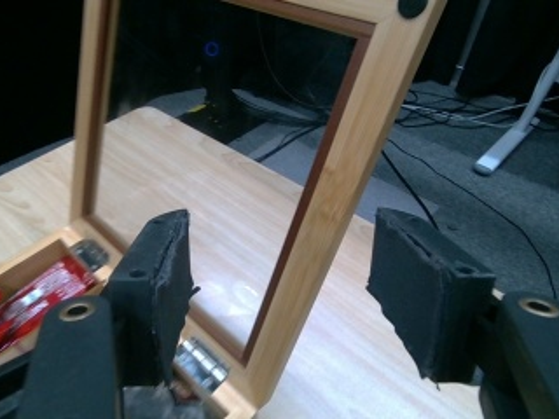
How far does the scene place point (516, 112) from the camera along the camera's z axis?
1.829 meters

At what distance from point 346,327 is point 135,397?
190 millimetres

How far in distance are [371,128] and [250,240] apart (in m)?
0.096

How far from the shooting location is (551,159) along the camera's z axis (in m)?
1.611

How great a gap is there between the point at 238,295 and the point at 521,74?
6.689 ft

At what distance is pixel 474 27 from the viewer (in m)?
1.804

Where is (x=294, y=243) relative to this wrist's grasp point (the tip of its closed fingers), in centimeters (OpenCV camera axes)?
(0.7, 1.0, 7.7)

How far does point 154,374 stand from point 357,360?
284mm

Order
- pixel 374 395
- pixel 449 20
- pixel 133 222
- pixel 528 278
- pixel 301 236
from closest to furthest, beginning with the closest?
pixel 301 236 → pixel 133 222 → pixel 374 395 → pixel 528 278 → pixel 449 20

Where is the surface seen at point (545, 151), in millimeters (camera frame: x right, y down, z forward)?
(1097, -243, 1654)

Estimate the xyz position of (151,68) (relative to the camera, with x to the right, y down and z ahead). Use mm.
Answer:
(-82, -90, 237)

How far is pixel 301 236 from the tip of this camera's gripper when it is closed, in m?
0.074

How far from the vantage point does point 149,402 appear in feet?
0.742

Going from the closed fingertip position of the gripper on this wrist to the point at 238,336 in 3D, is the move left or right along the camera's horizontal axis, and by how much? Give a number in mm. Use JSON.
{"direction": "left", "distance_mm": 25}

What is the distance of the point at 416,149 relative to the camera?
164.4 cm

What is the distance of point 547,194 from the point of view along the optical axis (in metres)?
1.466

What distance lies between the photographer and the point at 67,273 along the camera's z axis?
30.4 centimetres

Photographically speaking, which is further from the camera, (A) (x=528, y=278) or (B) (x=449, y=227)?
(B) (x=449, y=227)

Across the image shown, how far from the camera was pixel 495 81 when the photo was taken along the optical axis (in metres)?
1.850

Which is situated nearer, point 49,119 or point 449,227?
point 449,227

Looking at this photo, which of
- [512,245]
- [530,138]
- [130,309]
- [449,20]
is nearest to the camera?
[130,309]

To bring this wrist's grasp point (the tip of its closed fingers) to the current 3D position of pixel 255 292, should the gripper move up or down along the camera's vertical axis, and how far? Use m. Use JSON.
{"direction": "down", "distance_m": 0.042}

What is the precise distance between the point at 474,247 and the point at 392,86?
1.283m

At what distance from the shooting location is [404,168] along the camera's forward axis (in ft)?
5.093

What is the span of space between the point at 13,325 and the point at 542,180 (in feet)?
5.712

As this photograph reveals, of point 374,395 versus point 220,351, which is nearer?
point 220,351

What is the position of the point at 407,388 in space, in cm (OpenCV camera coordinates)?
(10.2, 14.3, 31.0)
